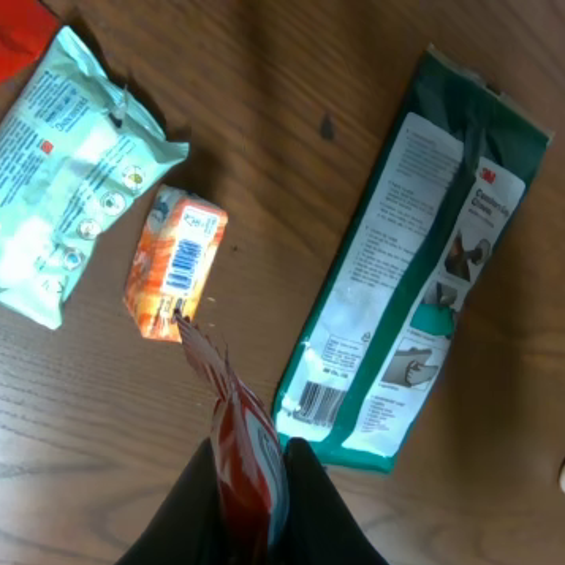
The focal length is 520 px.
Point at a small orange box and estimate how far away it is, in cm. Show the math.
Location: (184, 228)
Opposite edges: (145, 335), (196, 197)
Apparent size = sqrt((196 - 145)^2 + (335 - 197)^2) = 147 px
Actual size ≈ 7.5 cm
Depth = focal length * actual size / apparent size = 520 * 7.5 / 147 = 26.5 cm
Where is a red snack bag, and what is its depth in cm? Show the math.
Location: (244, 436)
Opposite edges: (211, 439), (271, 425)
Apparent size = sqrt((271 - 211)^2 + (439 - 425)^2) = 62 px
Actual size ≈ 1.0 cm
Depth = focal length * actual size / apparent size = 520 * 1.0 / 62 = 8.4 cm
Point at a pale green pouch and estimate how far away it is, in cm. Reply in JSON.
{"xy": [78, 155], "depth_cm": 25.0}
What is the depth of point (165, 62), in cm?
27.4
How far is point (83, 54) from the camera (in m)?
0.25
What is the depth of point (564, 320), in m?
0.48
